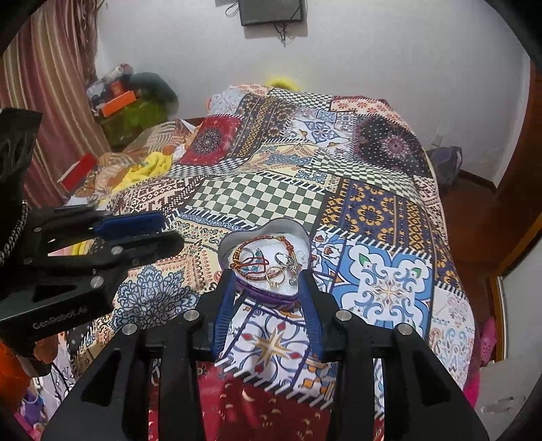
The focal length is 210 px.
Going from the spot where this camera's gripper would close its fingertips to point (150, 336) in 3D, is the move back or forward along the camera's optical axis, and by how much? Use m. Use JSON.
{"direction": "back", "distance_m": 0.063}

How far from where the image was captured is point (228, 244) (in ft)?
0.733

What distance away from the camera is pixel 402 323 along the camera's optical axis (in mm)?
64

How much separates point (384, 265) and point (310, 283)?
175 millimetres

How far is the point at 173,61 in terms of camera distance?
117.3 centimetres

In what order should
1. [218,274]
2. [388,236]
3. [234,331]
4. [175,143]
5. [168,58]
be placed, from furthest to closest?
[168,58], [175,143], [388,236], [218,274], [234,331]

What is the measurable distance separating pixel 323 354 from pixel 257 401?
0.117m

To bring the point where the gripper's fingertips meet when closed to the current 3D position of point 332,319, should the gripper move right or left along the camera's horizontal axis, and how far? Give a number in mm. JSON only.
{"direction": "right", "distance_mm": 27}

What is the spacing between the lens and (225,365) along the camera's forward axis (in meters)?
0.156

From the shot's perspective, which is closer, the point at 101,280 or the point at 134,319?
the point at 101,280

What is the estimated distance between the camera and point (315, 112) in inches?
25.96

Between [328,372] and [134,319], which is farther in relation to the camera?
[134,319]

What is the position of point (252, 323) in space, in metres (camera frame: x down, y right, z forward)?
(0.096, -0.011, 0.188)

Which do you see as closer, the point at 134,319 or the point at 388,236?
the point at 134,319

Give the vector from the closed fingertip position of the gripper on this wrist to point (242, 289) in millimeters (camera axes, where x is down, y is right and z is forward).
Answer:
(31, -24, 79)

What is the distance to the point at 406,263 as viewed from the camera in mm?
216

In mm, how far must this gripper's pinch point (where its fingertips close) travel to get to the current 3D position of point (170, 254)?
65

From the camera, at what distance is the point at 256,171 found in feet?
1.168

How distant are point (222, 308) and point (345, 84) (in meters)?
1.498

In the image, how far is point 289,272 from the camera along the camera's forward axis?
0.681 feet

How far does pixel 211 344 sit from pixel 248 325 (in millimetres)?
132

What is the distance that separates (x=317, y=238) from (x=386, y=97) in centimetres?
139.9

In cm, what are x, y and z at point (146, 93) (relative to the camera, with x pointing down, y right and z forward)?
(-103.0, -92.5, 122.1)

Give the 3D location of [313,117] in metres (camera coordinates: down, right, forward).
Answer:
(-0.358, 0.168, 0.626)

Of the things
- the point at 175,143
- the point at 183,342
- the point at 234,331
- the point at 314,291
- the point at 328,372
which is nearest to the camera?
the point at 183,342

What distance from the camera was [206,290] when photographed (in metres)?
0.215

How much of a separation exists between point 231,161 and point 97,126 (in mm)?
1649
